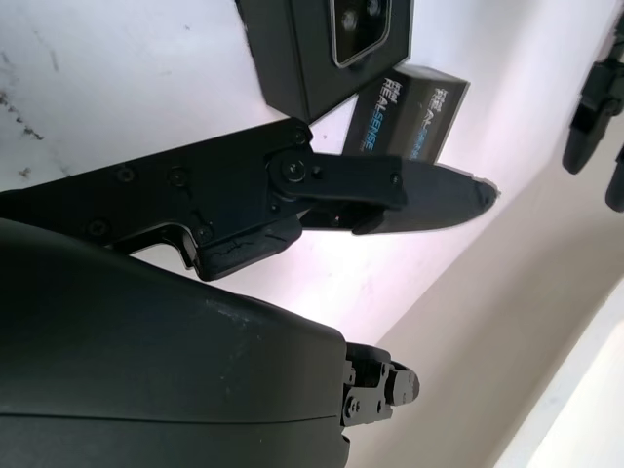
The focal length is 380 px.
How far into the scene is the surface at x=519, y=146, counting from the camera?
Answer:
63.2cm
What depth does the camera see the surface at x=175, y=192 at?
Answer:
7.8cm
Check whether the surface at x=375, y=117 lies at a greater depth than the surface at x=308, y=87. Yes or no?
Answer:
yes
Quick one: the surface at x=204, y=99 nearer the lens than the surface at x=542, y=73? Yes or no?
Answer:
yes
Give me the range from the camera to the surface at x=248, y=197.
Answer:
8.6cm
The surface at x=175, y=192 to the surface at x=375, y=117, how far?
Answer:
21.5cm
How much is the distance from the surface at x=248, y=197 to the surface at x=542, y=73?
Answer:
58.2cm
